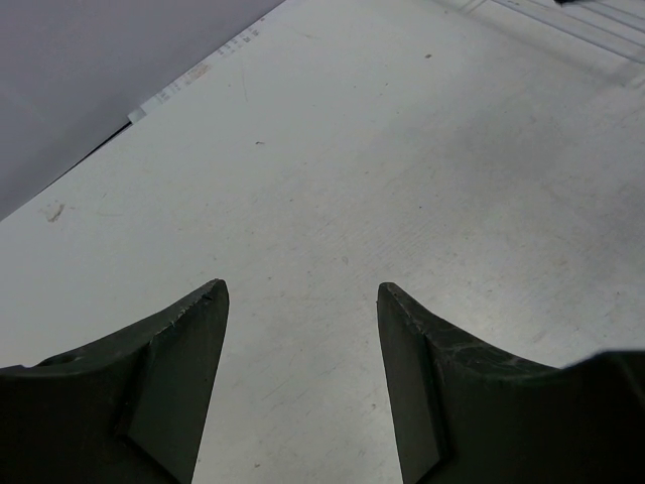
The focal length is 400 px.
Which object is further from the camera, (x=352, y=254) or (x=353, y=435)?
(x=352, y=254)

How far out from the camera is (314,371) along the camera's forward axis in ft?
1.001

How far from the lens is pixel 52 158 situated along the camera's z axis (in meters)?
0.527

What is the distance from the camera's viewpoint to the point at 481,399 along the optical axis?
5.5 centimetres

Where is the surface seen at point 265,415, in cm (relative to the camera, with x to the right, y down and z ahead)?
(-3.8, 12.9, 29.9)

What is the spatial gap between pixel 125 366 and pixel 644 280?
33.0cm

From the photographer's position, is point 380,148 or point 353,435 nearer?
point 353,435

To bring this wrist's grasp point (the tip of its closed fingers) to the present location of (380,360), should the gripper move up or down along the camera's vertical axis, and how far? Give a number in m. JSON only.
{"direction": "down", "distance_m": 0.069}

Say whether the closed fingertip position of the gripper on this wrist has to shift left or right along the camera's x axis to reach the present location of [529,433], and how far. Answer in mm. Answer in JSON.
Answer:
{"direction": "right", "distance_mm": 32}

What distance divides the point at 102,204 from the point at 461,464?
1.596ft

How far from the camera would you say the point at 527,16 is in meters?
0.414

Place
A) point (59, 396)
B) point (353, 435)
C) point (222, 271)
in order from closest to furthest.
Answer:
point (59, 396) → point (353, 435) → point (222, 271)

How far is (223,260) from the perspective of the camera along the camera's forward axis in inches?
14.80

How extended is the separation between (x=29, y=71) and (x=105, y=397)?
0.533 metres

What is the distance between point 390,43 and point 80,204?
0.412 metres

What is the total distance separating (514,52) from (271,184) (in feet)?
0.917

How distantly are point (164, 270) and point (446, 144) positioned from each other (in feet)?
0.975

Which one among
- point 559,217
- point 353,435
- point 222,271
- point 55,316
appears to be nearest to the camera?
point 353,435

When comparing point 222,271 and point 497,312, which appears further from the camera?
point 222,271

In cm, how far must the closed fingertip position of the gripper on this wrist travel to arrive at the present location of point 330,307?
18.0

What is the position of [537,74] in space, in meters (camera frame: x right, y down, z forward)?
(0.214, -0.165, 0.376)

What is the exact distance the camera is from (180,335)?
0.100m

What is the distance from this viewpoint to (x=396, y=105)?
16.01 inches

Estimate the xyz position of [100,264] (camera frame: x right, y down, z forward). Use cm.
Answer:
(-22.8, 2.0, 41.8)

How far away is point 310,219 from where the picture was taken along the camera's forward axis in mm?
371

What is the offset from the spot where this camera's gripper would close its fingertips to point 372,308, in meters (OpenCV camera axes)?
(0.051, 0.033, 0.166)

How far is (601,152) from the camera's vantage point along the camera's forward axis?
323 mm
